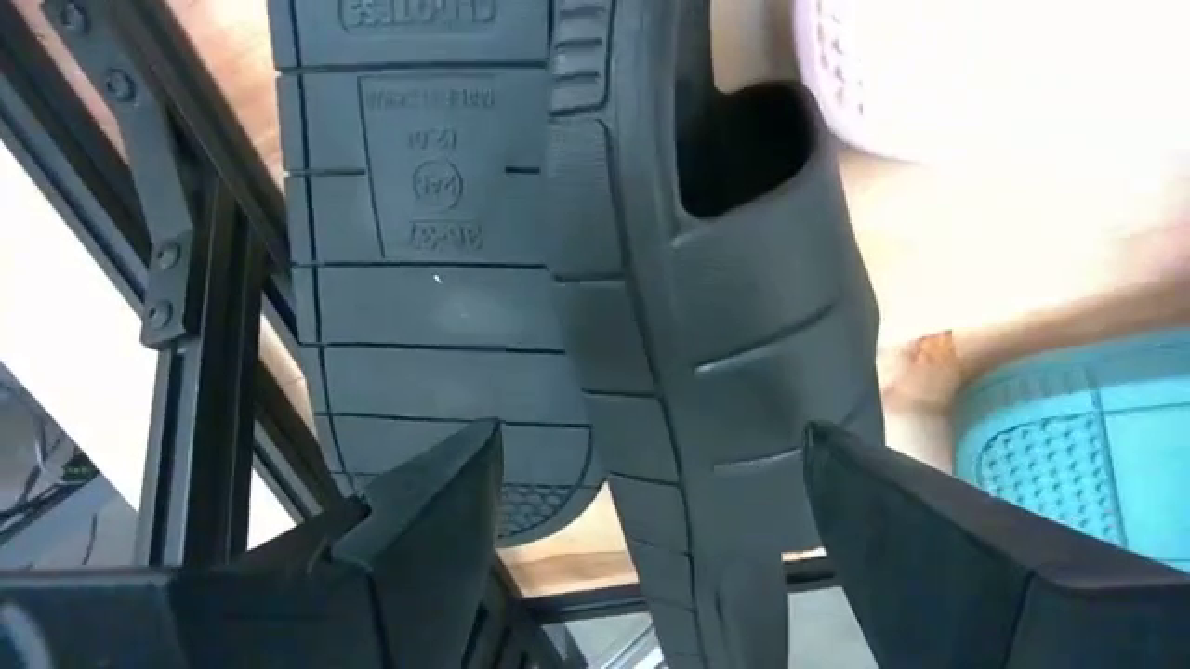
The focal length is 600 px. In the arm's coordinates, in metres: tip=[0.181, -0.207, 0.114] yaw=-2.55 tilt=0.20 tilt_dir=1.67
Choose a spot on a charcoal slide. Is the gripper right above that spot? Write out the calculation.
Charcoal slide: at (716, 318)
Going straight down, the gripper lands at: (661, 233)
Error right in the image ≈ 0.010 m
Error up in the image ≈ 0.019 m, after correcting for the viewing angle (in raw pixels, the point is below the landing spot)
Image right, in the arm's axes = (cos(yaw), sin(yaw)) = (cos(-2.55), sin(-2.55)) = (-0.830, -0.558)
Image up, in the arm's axes = (-sin(yaw), cos(yaw)) = (0.558, -0.830)
Move = error right · image right + error up · image up = 0.010 · (-0.830, -0.558) + 0.019 · (0.558, -0.830) = (0.002, -0.021) m
New position = tip + move = (0.181, -0.207) + (0.002, -0.021) = (0.183, -0.228) m
Length of the move = √(0.002² + (-0.021)²) = 0.021 m
Lined up (within 0.02 m)? 0.021 ≥ 0.02, so no
